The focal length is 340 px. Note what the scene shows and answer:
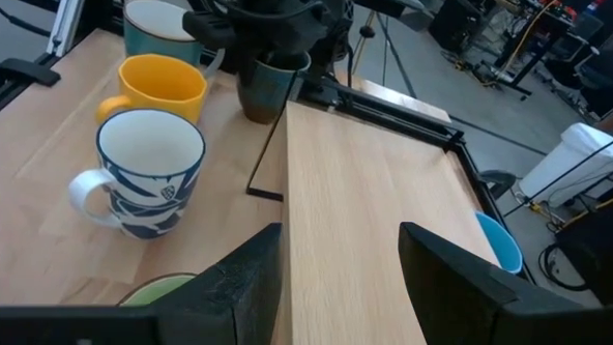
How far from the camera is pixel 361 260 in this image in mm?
235

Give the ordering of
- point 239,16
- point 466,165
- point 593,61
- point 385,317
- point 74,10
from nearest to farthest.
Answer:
point 385,317 < point 239,16 < point 74,10 < point 466,165 < point 593,61

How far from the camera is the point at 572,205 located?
8.972 ft

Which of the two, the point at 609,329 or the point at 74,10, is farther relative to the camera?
the point at 74,10

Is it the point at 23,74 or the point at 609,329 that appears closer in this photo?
the point at 609,329

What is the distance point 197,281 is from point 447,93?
12.621 feet

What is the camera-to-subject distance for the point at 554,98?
5129 millimetres

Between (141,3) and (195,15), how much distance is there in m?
0.106

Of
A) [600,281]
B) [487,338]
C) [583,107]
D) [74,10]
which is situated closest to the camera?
[487,338]

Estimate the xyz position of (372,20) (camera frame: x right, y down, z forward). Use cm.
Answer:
(24.6, -56.6, 125.1)

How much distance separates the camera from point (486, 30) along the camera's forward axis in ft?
14.845

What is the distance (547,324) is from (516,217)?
273.8 centimetres

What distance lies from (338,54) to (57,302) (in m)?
0.528

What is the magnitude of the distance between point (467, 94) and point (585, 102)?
2272mm

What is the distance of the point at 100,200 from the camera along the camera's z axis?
1.147 ft

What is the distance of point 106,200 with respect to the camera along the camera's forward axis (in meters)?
0.352

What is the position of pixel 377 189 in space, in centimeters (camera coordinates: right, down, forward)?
(6.3, 1.5, 29.8)

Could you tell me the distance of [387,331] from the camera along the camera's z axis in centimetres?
20.5

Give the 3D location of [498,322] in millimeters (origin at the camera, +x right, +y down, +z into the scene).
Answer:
(34, 27, 58)

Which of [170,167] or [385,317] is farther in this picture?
[170,167]

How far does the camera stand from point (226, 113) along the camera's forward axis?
1.734 ft

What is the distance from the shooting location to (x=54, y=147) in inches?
14.68

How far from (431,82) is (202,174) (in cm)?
358.5
